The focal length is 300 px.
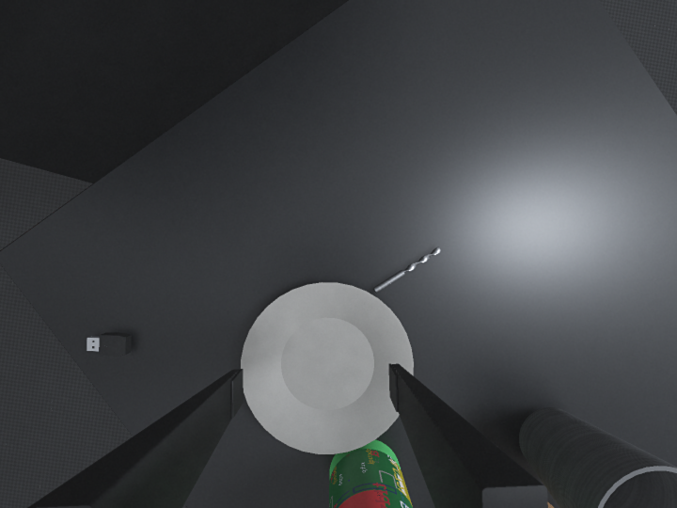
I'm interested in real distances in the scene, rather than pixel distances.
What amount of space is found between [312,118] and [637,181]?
0.307 meters

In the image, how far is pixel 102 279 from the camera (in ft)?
0.890

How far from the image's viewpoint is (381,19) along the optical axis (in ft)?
0.896

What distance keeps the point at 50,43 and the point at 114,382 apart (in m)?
0.332

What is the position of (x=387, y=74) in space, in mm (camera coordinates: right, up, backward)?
(45, 163, -274)

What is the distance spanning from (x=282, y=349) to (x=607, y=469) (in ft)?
0.804

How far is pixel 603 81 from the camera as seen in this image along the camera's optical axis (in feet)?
0.915

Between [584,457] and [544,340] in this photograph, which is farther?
[544,340]

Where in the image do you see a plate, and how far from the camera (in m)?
(324, 367), 0.273 m

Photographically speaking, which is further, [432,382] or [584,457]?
[432,382]

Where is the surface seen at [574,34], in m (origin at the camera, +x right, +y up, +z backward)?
(0.217, 0.202, -0.278)

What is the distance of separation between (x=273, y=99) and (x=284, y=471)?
0.340m

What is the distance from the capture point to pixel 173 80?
42.6cm

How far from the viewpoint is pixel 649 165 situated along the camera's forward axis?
28.1 centimetres

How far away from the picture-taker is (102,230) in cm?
27.0

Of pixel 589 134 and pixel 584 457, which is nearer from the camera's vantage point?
pixel 584 457

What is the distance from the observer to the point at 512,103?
277 mm

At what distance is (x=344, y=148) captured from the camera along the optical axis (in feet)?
0.900
